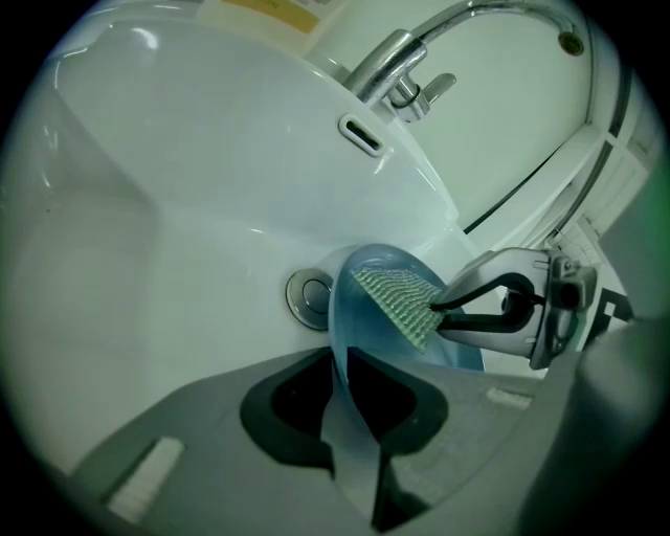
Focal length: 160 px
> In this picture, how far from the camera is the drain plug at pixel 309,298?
approximately 0.12 m
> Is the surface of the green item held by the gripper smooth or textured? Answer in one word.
textured
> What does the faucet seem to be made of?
shiny chrome metal
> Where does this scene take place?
in a white sink
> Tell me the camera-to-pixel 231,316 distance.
approximately 0.09 m
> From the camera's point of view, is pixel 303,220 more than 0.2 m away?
no
